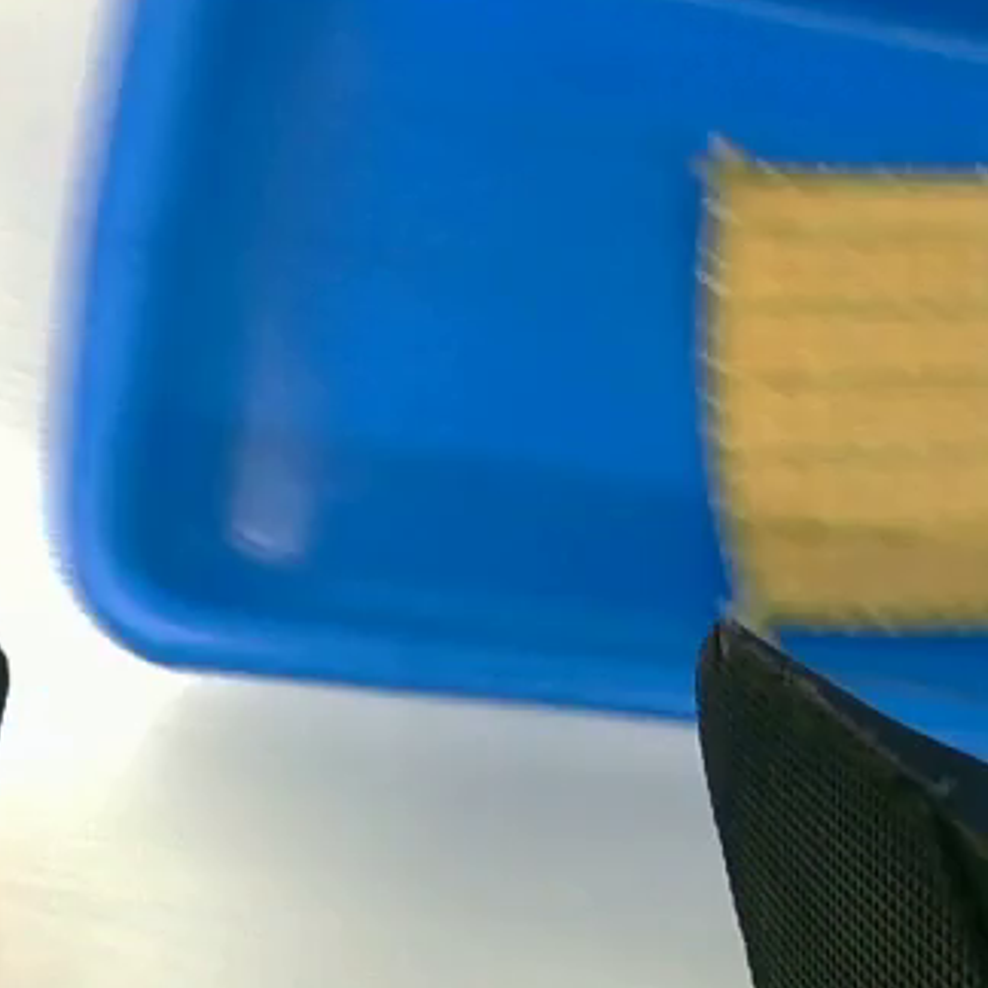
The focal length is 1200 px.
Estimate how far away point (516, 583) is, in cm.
51.8
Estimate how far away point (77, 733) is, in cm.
48.9
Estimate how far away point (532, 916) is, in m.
0.502
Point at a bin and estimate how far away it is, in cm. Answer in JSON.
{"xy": [422, 370], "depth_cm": 52.4}
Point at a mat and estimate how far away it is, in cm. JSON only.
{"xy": [940, 385], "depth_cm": 53.8}
